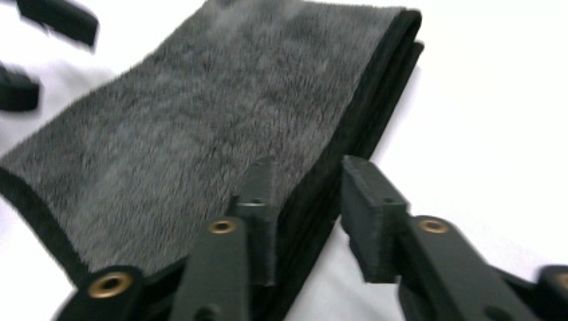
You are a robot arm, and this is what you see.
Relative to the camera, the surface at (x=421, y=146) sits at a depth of 14.5 cm.
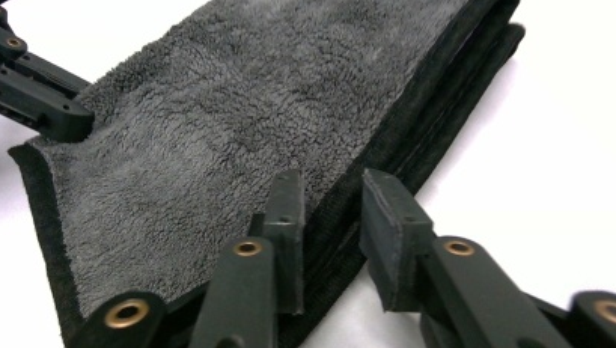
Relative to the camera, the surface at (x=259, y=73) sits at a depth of 15.2 cm.
